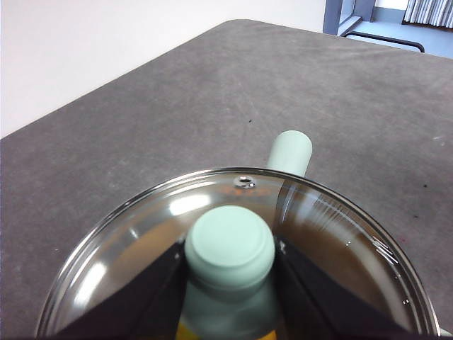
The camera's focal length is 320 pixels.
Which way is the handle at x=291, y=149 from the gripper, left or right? Right
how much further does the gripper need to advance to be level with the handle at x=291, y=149 121 millimeters
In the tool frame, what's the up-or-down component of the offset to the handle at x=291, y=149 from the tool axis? Up by 3 millimeters
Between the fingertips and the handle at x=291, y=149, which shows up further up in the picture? The handle at x=291, y=149
